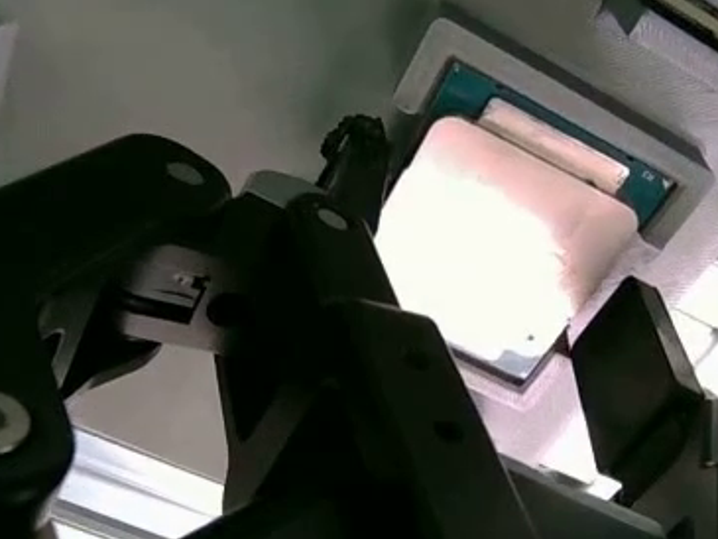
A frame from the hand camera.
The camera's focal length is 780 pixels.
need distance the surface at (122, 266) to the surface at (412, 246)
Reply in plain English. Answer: From the surface at (122, 266) to the surface at (412, 246) it is 60 mm.
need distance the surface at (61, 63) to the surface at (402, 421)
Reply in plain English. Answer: From the surface at (61, 63) to the surface at (402, 421) it is 110 mm.
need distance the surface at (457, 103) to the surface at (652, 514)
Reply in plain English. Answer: From the surface at (457, 103) to the surface at (652, 514) it is 74 mm.
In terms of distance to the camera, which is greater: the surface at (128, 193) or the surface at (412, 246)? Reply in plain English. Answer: Of the surface at (128, 193) and the surface at (412, 246), the camera is farther from the surface at (412, 246).
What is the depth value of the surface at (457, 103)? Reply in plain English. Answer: In this image, the depth of the surface at (457, 103) is roughly 134 mm.
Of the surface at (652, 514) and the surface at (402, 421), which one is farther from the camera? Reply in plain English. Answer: Comparing the surface at (652, 514) and the surface at (402, 421), the more distant object is the surface at (652, 514).
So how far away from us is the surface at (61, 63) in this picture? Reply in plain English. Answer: The distance from the camera to the surface at (61, 63) is 155 mm.
